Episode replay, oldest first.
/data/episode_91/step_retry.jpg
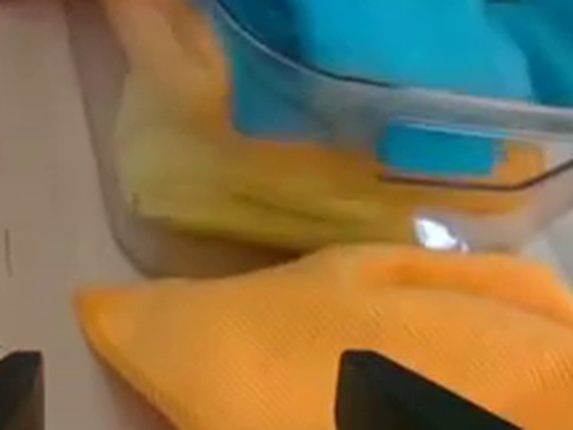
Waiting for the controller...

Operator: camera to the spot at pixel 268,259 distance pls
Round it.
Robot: 0.30 meters
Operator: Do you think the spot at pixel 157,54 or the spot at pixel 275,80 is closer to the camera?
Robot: The spot at pixel 275,80
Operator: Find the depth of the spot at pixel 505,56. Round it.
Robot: 0.27 meters
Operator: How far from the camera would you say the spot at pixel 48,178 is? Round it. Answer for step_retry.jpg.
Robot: 0.29 meters
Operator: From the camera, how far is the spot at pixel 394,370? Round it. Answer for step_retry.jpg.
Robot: 0.10 meters
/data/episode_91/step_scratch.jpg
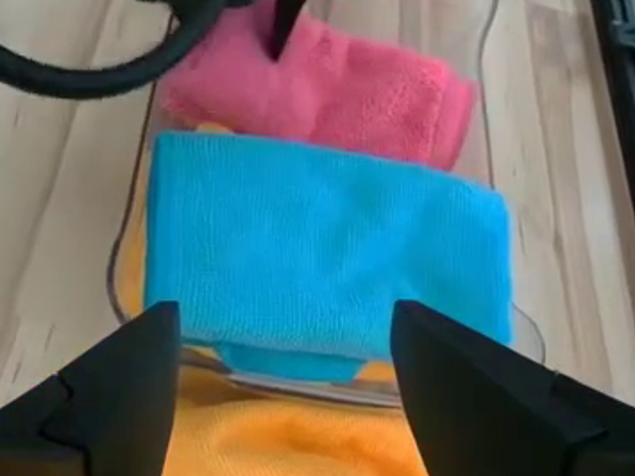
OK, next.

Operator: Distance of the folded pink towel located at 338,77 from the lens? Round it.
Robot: 0.34 meters
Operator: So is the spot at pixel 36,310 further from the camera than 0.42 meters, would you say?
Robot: No
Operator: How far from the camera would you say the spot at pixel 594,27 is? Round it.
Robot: 0.53 meters
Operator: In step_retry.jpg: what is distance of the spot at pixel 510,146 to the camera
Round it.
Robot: 0.26 meters
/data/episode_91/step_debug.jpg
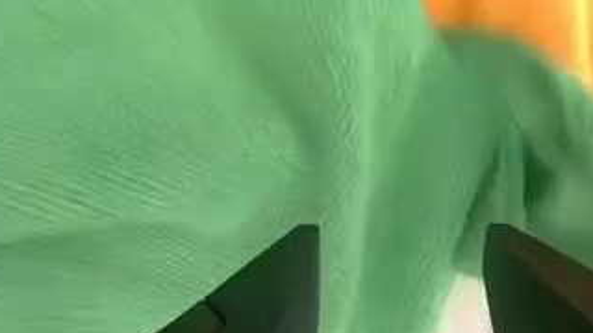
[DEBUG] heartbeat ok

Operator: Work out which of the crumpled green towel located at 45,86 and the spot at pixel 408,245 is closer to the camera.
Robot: The crumpled green towel located at 45,86
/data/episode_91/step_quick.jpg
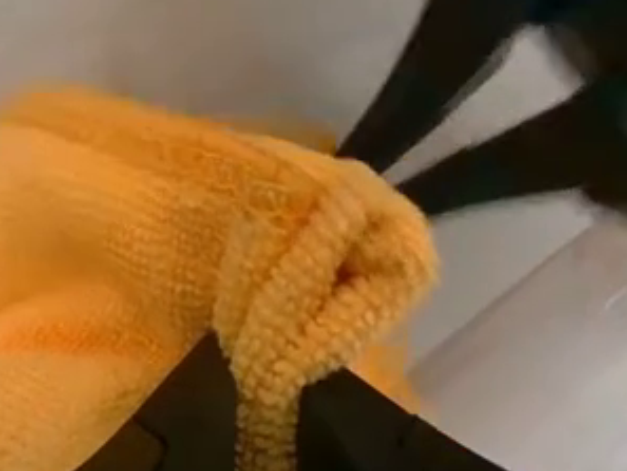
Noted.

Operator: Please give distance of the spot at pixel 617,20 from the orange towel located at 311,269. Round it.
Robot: 0.09 meters
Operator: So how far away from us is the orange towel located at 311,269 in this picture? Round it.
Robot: 0.09 meters
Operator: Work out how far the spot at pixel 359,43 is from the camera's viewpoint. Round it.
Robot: 0.22 meters
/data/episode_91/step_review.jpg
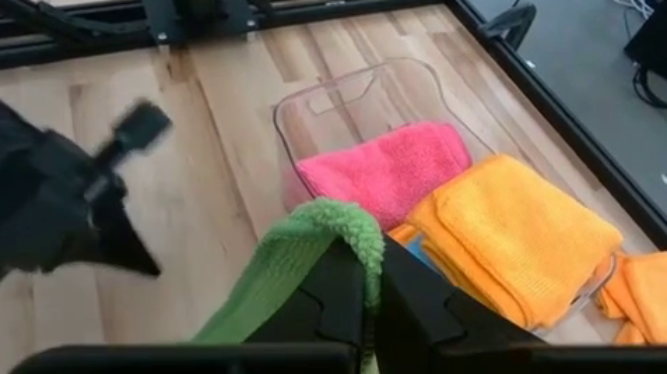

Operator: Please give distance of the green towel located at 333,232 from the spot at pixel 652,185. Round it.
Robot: 2.14 meters
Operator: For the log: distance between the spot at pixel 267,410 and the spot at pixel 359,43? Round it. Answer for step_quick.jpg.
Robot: 0.16 meters
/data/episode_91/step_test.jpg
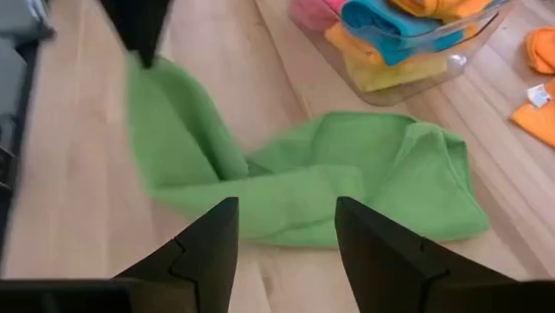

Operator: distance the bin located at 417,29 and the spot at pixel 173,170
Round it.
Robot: 0.25 meters
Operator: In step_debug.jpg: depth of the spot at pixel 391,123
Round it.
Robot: 0.17 meters
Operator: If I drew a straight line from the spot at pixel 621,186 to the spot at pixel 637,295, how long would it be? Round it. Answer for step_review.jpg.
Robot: 0.14 meters
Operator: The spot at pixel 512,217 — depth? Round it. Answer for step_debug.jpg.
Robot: 0.19 meters
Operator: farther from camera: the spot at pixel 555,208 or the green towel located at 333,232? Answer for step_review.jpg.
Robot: The spot at pixel 555,208
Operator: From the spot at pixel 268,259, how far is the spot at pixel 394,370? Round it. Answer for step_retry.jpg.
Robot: 0.20 meters
